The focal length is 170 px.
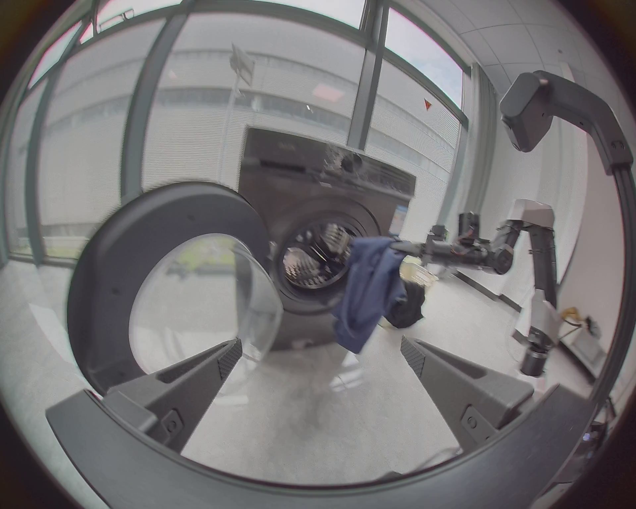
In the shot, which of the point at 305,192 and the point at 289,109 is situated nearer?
the point at 305,192

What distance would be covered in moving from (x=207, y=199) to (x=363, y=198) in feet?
1.413

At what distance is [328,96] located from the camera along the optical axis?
3.192 feet

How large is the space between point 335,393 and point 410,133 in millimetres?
1869

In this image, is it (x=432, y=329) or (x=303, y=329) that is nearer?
(x=303, y=329)

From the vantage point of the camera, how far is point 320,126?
3.432 feet

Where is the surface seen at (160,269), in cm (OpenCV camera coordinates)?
(-19.3, 2.0, 16.6)

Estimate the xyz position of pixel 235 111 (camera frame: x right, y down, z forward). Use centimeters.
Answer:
(-51.6, -89.0, 83.1)

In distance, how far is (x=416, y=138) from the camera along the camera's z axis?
123.5 cm

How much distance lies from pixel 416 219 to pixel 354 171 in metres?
1.586

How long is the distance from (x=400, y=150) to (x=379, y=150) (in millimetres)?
243

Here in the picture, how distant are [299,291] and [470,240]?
1.772ft

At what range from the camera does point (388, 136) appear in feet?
3.795

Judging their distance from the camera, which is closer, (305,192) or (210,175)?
(305,192)

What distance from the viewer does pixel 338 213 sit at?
0.513 m

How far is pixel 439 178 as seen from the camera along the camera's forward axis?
1.529m

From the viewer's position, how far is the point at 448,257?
1.057 ft

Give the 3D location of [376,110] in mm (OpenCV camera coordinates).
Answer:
(443, -1066, 1021)

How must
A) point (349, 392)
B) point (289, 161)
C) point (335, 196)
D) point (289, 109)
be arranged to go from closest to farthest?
point (289, 161) → point (335, 196) → point (349, 392) → point (289, 109)

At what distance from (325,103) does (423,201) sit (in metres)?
1.349

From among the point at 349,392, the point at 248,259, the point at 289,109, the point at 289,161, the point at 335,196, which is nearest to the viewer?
the point at 248,259

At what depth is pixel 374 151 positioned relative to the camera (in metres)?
1.184

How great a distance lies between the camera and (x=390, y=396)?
1.857 ft
